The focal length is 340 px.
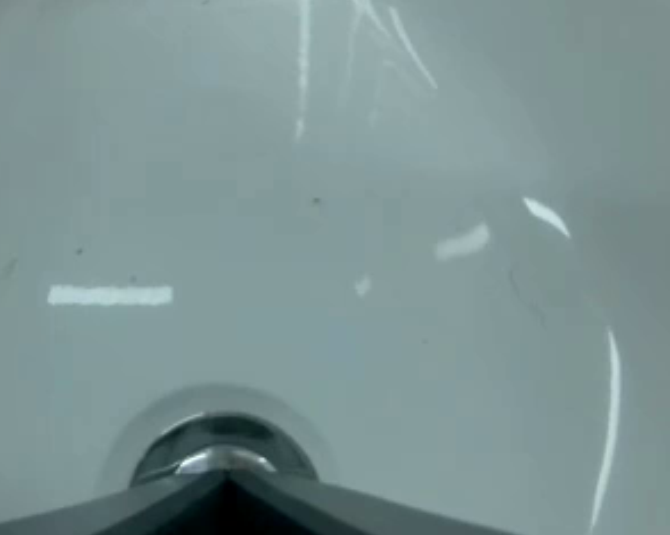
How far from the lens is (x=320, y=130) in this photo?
239 mm

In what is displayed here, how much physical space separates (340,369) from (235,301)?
7.1 centimetres

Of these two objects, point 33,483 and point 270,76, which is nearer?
point 33,483

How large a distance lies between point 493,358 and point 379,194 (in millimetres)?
131

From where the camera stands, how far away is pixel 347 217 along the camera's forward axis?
0.741 feet

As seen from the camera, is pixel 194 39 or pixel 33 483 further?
pixel 194 39

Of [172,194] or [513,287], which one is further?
[513,287]

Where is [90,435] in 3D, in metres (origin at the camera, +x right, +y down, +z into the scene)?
(-0.123, 0.089, 0.134)

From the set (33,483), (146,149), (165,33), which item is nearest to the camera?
(33,483)

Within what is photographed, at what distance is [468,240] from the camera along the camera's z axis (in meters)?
0.250

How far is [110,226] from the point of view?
0.172m

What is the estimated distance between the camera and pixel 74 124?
0.598ft

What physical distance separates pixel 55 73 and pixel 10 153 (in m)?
0.078

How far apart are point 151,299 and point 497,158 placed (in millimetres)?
283

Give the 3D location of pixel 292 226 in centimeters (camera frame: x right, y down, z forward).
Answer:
(-2.5, -2.5, 21.1)

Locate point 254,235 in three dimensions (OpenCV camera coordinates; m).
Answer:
(-0.047, -0.020, 0.201)

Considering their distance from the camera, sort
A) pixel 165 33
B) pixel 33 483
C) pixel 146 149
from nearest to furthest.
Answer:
pixel 33 483
pixel 146 149
pixel 165 33

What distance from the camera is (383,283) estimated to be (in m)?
0.219

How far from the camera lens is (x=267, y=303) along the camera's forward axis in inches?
7.48

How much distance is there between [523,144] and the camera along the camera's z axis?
0.989ft

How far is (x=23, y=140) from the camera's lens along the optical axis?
166 millimetres

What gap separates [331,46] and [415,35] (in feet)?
0.307

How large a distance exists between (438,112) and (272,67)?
0.444 ft
